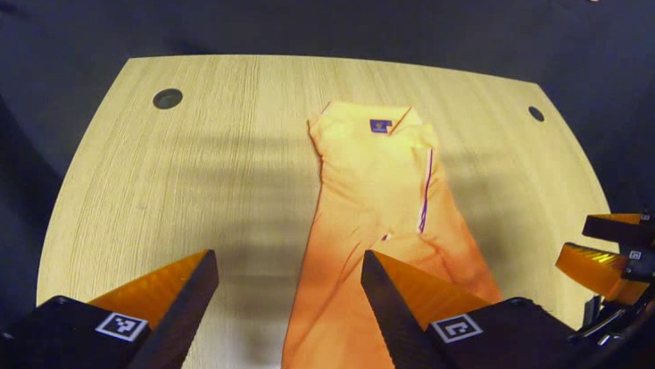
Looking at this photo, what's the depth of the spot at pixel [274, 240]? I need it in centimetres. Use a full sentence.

Relative to the camera, the spot at pixel [274, 240] sits at a depth of 36 cm.

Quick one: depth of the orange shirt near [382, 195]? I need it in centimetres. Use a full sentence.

The orange shirt near [382, 195] has a depth from the camera of 42 cm.

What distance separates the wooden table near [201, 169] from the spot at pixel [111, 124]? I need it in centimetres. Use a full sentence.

The 3D distance between the wooden table near [201, 169] and the spot at pixel [111, 124] comes to 23 cm.

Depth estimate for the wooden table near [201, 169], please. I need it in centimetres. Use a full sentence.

Relative to the camera, the wooden table near [201, 169] sits at a depth of 39 cm.

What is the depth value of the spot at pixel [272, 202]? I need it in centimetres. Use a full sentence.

Along the camera's viewing axis, the spot at pixel [272, 202] is 39 cm out.

